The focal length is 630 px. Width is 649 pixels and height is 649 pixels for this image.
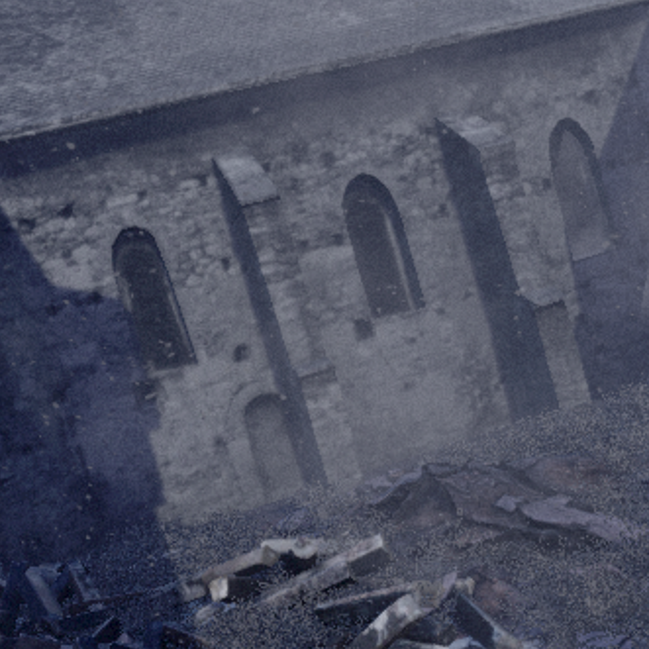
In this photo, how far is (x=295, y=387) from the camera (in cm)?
1037

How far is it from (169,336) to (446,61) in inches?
288

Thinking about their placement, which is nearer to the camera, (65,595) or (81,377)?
(65,595)

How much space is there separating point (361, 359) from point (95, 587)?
634 cm

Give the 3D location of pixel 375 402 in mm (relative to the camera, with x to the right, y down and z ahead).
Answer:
(896, 1529, 11862)

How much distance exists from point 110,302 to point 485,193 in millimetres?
6819

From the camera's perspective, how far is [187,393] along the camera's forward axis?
10.9 metres

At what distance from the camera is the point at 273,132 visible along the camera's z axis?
11822mm

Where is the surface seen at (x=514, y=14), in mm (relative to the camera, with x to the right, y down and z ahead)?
(3430, -5672, 13218)

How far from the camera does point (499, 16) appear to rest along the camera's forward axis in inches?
519

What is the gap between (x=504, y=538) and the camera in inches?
244

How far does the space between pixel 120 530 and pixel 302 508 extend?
3.50 meters

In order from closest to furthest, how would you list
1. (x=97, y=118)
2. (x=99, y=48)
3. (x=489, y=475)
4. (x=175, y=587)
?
1. (x=175, y=587)
2. (x=489, y=475)
3. (x=97, y=118)
4. (x=99, y=48)

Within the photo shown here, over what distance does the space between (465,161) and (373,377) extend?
4155 mm

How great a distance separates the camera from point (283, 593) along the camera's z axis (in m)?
5.68

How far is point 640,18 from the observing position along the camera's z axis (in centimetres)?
1417

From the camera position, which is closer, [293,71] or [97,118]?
[97,118]

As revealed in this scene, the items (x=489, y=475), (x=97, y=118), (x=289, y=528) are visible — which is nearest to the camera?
(x=489, y=475)

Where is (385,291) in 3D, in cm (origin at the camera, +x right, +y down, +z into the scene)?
(109, -56, 1255)

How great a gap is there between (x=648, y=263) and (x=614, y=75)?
147 inches

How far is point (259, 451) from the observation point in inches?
439

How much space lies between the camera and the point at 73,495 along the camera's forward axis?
992 centimetres

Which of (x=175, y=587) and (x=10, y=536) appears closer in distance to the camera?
(x=175, y=587)
